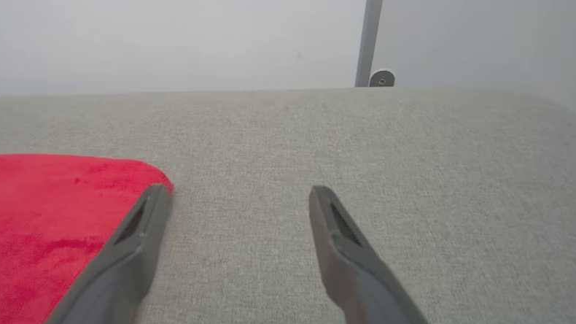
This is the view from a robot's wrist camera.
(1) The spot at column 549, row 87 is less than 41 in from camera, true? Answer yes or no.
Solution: Yes.
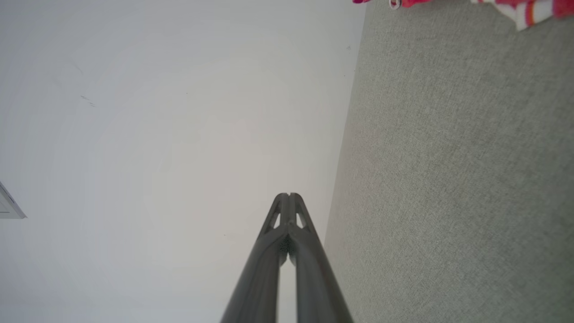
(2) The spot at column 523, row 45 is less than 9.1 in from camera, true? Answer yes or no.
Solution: Yes.
